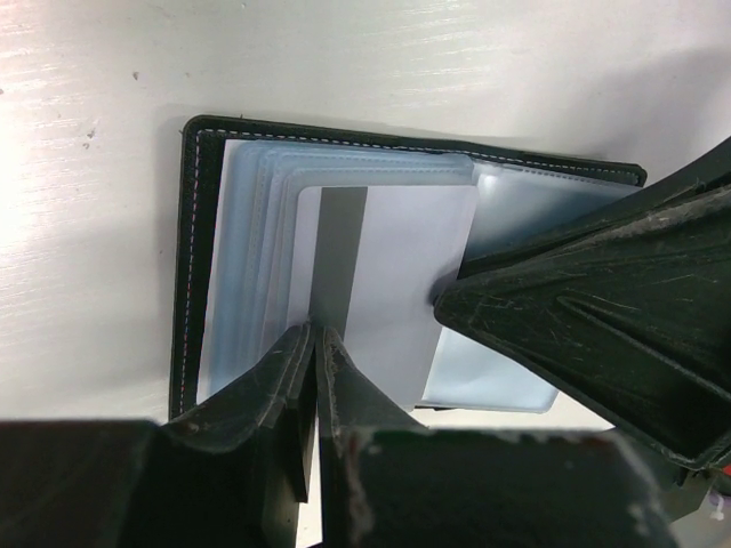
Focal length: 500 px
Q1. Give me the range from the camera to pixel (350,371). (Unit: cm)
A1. I'd say 10.3 centimeters.

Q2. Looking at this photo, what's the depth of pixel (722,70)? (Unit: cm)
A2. It's about 18.7 centimeters away.

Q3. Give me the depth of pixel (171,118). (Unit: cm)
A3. It's roughly 11.7 centimeters from the lens.

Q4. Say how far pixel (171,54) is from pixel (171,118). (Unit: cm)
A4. Around 1.4 centimeters, point to point.

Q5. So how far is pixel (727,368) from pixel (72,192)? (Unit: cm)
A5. approx 16.9 centimeters

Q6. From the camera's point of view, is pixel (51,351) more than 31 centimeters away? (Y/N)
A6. N

